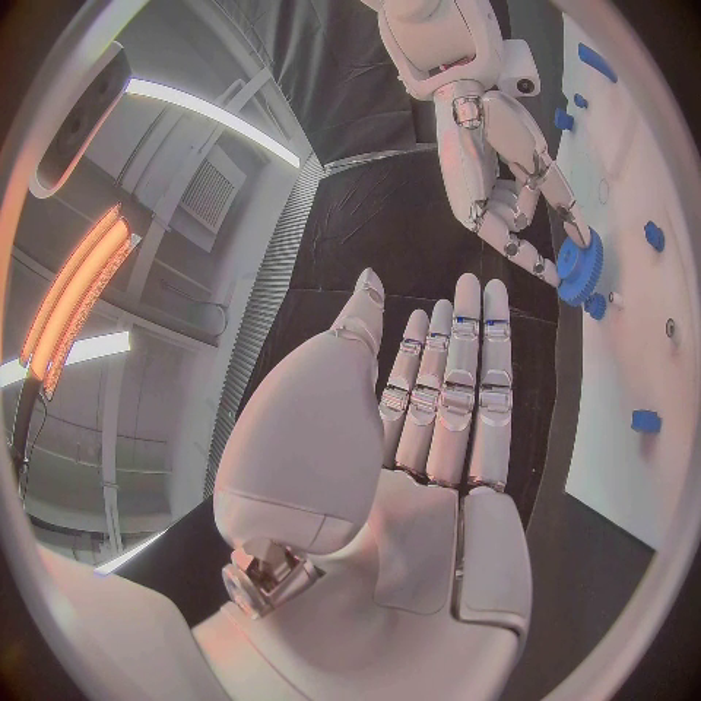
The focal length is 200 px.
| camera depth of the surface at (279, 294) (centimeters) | 119 |
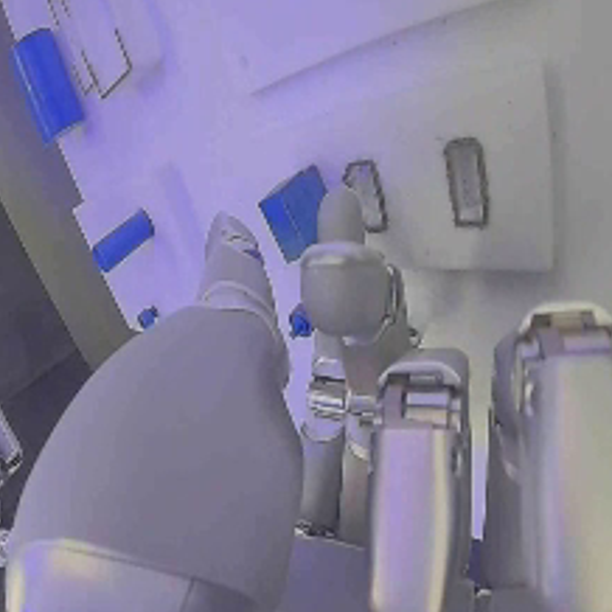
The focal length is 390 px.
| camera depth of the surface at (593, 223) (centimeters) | 10 |
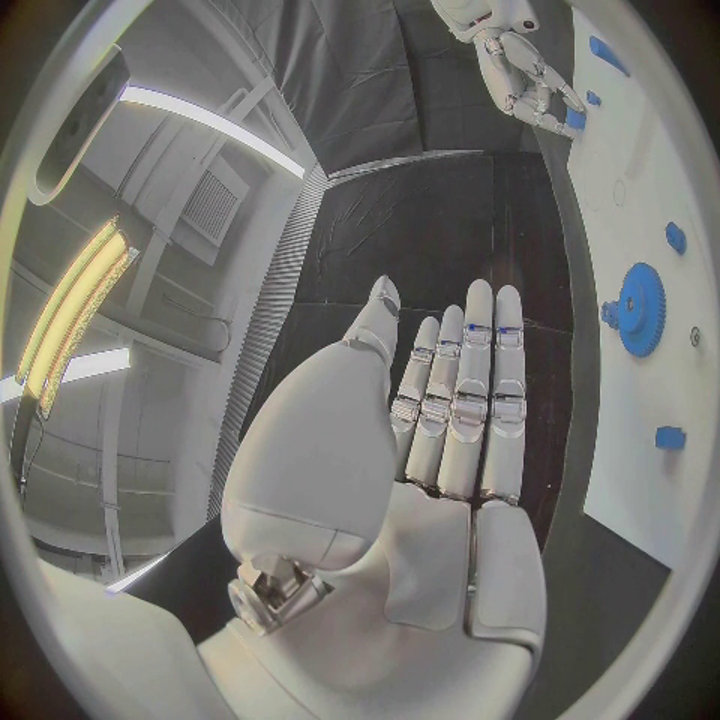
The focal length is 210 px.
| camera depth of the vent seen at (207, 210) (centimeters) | 149 |
